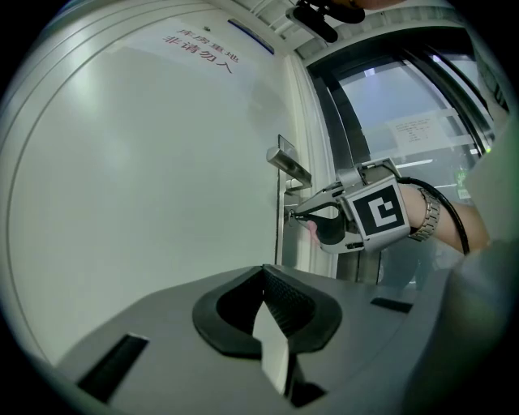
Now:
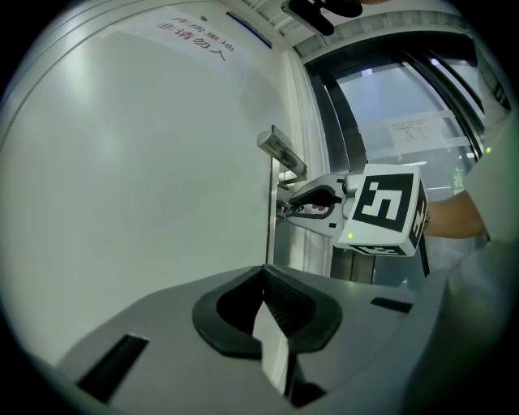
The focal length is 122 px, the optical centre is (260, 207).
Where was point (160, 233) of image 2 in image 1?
[182, 241]
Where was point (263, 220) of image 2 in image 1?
[271, 225]
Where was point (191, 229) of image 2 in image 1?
[209, 236]
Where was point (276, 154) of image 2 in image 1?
[284, 166]
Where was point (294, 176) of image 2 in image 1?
[300, 184]
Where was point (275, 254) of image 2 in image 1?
[283, 255]
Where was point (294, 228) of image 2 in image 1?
[301, 233]
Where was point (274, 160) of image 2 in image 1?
[281, 170]
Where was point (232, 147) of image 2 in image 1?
[242, 159]
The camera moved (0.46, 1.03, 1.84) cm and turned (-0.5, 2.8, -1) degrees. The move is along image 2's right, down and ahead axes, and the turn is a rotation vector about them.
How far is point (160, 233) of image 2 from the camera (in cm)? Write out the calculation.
In image 1: (182, 241)
Lens distortion: too large to triangulate
Depth: about 10.3 cm
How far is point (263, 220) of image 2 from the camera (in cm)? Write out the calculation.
In image 1: (271, 225)
Lens distortion: small
Corrected for the turn = (271, 225) rotated by (0.5, -2.8, 1) degrees = (265, 224)
Disparity in y = 224 - 220 = 4 px, too small to triangulate
Depth: about 21.3 cm
